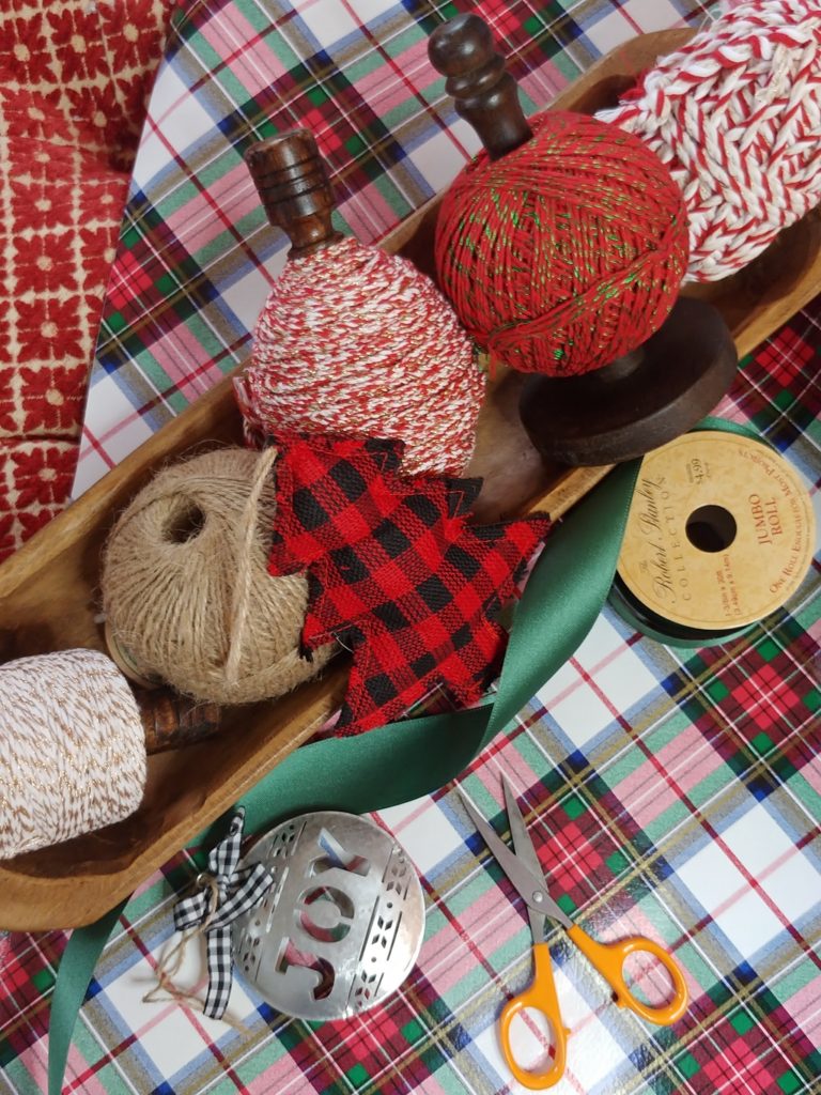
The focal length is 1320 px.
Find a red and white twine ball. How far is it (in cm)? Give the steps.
Pixel: (365, 357)
Endpoints: (266, 305), (476, 418)
Apparent span = √((476 - 266)² + (418 - 305)²) = 238 px
True span ≈ 8.2 cm
Distance from the camera = focal length × true span / apparent span = 1320 × 8.2 / 238 = 45.5 cm
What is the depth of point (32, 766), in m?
0.46
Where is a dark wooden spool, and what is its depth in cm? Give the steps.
Pixel: (625, 382)
Endpoints: (448, 20), (657, 445)
Apparent span = √((657 - 448)² + (445 - 20)²) = 474 px
True span ≈ 17.2 cm
Distance from the camera = focal length × true span / apparent span = 1320 × 17.2 / 474 = 47.9 cm
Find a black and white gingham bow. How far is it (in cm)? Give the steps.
Pixel: (222, 911)
Endpoints: (207, 1014), (239, 806)
Apparent span = √((239 - 207)² + (1014 - 806)²) = 210 px
True span ≈ 8.6 cm
Distance from the camera = focal length × true span / apparent span = 1320 × 8.6 / 210 = 54.1 cm
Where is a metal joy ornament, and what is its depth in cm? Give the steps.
Pixel: (329, 918)
Endpoints: (306, 1018), (356, 815)
Apparent span = √((356 - 306)² + (1018 - 815)²) = 209 px
True span ≈ 8.6 cm
Distance from the camera = focal length × true span / apparent span = 1320 × 8.6 / 209 = 54.3 cm
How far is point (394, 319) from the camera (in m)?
0.45
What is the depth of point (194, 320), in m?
0.58
